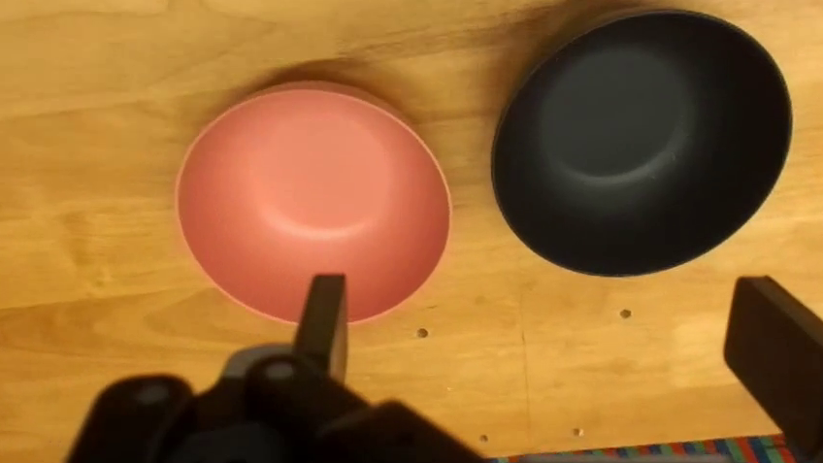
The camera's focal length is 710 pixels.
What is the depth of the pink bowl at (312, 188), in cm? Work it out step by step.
Physical span ≈ 17.0 cm
Opposite edges: (221, 114), (405, 298)
Span in the image = √((405 − 221)² + (298 − 114)²) = 260 px
Distance from the camera = focal length × physical span ÷ span in the image = 710 × 17.0 ÷ 260 = 46.4 cm
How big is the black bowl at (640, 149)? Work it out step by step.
Physical span ≈ 17.3 cm
Opposite edges: (503, 213), (780, 74)
Span in the image = √((780 − 503)² + (213 − 74)²) = 310 px
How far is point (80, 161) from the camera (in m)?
0.497
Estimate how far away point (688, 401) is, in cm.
61.9
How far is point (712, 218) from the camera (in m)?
0.458
